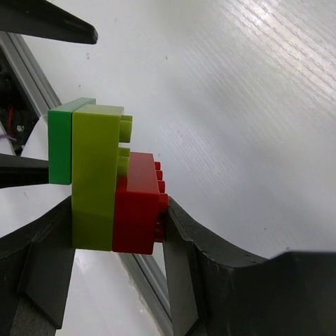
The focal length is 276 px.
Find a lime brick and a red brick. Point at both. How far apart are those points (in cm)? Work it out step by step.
Lime brick: pixel (94, 175), depth ≈ 11.6 cm
Red brick: pixel (138, 203), depth ≈ 12.0 cm
Difference in the image plane ≈ 2.2 cm
Depth difference = 12.0 − 11.6 = 0.4 cm
Distance = √(difference in the image plane² + depth difference²) = √(2.2² + 0.4²) = 2.2 cm
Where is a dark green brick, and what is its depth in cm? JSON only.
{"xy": [60, 141], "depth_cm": 11.2}
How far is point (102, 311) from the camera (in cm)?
38.5
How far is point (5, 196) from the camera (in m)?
0.554
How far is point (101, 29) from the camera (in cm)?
33.5
